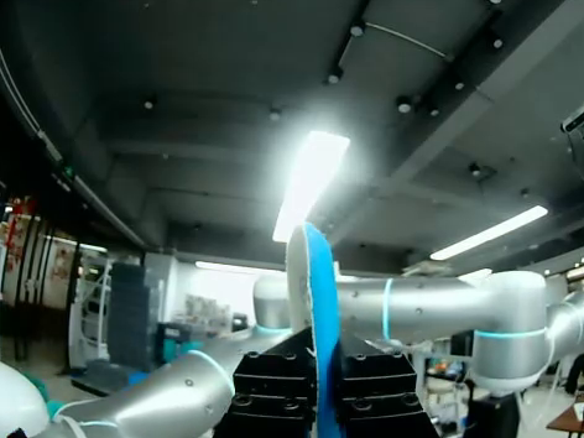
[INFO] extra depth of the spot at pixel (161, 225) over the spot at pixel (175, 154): 2.60 m
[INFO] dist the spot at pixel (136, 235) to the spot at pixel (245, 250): 2.59 m
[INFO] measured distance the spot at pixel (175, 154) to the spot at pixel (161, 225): 3.19 m
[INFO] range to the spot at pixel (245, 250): 5.98 m
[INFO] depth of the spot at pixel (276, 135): 2.91 m
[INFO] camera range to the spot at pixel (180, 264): 6.15 m
